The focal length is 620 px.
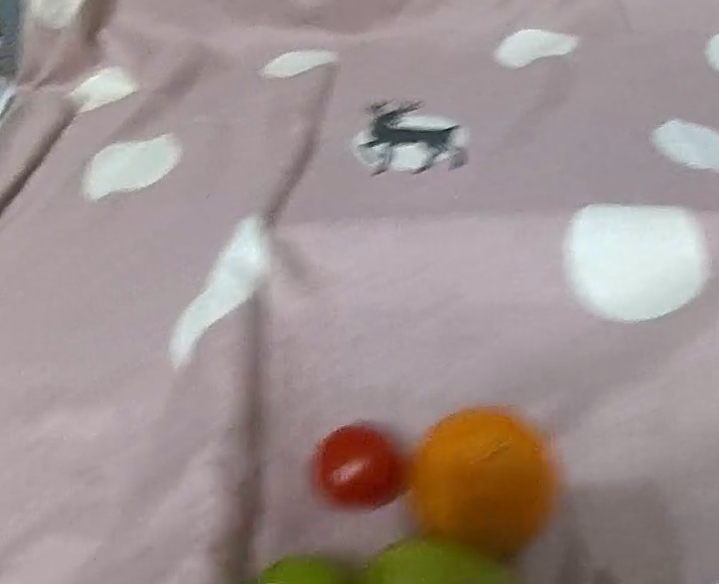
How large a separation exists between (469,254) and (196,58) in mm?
379

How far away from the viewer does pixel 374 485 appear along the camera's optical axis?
0.187 metres

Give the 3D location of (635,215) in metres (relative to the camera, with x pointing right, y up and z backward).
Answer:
(0.124, 0.039, -0.265)

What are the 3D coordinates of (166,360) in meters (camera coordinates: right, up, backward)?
(-0.084, -0.026, -0.260)

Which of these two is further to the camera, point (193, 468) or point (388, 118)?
point (388, 118)

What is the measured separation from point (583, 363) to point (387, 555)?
4.66 inches

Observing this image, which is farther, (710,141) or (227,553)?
(710,141)

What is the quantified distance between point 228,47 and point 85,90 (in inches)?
5.24

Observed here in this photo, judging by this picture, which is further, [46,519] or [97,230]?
[97,230]

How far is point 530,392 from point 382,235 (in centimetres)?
9.4

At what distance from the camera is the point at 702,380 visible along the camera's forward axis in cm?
21.4

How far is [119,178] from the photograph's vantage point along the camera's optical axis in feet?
1.255

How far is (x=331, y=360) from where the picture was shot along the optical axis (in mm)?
237

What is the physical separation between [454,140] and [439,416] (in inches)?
8.47

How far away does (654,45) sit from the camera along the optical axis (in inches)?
18.97

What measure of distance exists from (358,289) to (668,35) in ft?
1.409

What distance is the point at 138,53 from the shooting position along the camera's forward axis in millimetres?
521

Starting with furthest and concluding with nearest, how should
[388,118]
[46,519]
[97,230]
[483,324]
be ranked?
[388,118], [97,230], [483,324], [46,519]

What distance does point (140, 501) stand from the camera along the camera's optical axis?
208mm

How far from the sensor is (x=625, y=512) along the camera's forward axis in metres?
0.182

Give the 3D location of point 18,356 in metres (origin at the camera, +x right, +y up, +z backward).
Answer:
(-0.170, -0.022, -0.273)

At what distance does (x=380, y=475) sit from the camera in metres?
0.187

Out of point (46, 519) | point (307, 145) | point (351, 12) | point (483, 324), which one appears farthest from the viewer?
point (351, 12)
